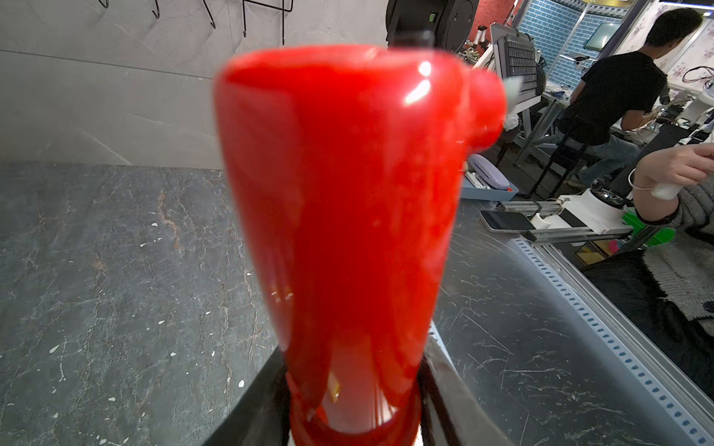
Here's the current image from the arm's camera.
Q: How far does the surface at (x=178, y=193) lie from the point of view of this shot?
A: Depth: 53.9 centimetres.
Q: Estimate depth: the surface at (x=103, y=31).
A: About 47.2 centimetres.
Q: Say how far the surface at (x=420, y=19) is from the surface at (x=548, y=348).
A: That's roughly 52.8 centimetres.
